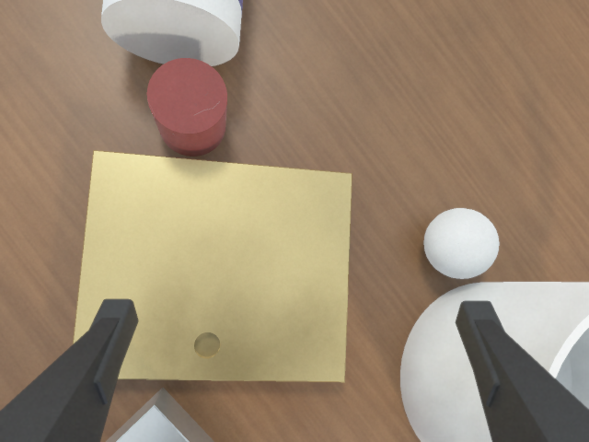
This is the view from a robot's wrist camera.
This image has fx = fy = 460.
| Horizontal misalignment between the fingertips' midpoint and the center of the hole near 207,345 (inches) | 1.3 inches |
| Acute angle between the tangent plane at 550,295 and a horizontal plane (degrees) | 89° |
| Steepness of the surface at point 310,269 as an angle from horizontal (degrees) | 0° |
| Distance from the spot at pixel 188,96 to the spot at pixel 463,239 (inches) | 5.3 inches |
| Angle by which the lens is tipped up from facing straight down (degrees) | 12° |
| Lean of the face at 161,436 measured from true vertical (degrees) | 90° |
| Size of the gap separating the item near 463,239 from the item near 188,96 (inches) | 4.2 inches |
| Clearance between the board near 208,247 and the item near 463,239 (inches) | 1.5 inches |
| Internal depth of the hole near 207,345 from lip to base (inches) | 0.2 inches |
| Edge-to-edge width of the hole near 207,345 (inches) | 0.4 inches |
